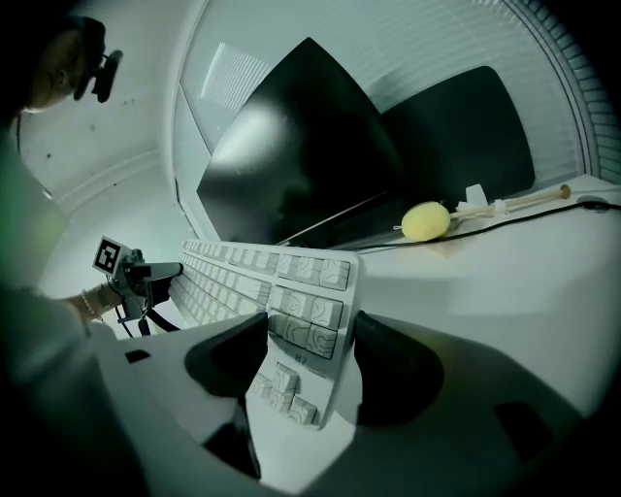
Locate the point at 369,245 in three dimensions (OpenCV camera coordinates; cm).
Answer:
(14.9, 0.7, 35.6)

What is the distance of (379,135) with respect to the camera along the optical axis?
0.189 m

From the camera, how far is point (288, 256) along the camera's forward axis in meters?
0.099

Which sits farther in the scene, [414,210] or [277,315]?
[414,210]

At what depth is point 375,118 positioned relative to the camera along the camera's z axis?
180 mm

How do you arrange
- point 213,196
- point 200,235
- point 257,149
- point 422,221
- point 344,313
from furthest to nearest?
point 200,235, point 213,196, point 257,149, point 422,221, point 344,313

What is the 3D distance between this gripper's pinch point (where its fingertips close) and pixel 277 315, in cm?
2.1

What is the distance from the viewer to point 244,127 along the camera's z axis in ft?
0.946

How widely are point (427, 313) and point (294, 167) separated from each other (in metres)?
0.324

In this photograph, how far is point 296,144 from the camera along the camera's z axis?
0.256 meters

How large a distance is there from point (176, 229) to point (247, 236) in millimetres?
2994

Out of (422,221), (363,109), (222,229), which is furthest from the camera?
(222,229)

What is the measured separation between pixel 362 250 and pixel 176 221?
132.38 inches

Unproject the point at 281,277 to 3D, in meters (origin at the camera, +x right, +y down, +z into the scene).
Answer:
(-0.020, 0.024, 0.098)

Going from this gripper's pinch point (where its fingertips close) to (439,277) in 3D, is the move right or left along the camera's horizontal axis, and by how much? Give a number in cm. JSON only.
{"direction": "right", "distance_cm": 18.5}

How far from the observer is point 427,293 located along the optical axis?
0.155 meters

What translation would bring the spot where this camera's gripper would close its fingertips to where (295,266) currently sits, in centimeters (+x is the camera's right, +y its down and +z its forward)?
(-0.3, -3.7, -1.0)

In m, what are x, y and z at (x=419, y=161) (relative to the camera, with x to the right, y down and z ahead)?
(0.214, -0.158, 0.227)

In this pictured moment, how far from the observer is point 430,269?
0.600 feet

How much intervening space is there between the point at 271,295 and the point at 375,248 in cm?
29.0

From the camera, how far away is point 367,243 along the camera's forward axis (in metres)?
0.370

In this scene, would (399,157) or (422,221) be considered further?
(422,221)

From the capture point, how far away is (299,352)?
7.8cm

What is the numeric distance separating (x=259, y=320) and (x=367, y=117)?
0.293m

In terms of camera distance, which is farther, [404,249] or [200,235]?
[200,235]

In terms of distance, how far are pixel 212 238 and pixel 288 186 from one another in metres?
1.748

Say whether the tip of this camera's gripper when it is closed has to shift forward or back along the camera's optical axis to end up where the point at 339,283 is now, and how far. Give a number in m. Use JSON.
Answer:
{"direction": "back", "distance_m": 0.024}
